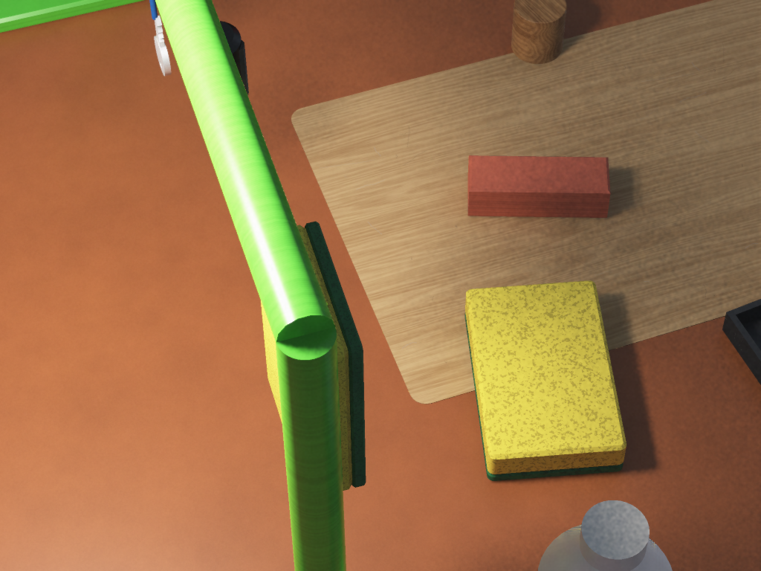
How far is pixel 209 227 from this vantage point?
115.0 centimetres

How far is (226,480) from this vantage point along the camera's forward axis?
1042 mm

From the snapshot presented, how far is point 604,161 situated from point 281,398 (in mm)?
433

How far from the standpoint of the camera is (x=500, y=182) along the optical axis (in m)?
1.136

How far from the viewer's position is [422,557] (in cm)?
101.3

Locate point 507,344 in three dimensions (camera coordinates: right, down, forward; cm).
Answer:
(7.1, 3.3, 106.5)

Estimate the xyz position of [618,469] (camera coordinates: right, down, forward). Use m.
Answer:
(0.130, 0.100, 1.041)

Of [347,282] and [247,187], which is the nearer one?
[247,187]

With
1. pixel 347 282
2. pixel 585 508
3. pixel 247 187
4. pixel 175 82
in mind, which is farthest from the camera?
pixel 175 82

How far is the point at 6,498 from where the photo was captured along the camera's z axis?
3.400 ft

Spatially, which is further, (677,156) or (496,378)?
(677,156)

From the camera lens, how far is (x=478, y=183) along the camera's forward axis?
1135mm

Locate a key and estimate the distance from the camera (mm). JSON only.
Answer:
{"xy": [161, 48], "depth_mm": 1000}

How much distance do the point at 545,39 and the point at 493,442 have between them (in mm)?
306

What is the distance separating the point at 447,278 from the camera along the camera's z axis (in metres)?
1.125

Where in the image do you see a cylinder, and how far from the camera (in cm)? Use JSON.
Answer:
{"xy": [538, 30], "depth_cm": 120.5}

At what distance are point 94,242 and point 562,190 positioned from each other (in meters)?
0.281

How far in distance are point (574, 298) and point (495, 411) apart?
0.295 feet

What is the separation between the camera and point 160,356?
109.3cm
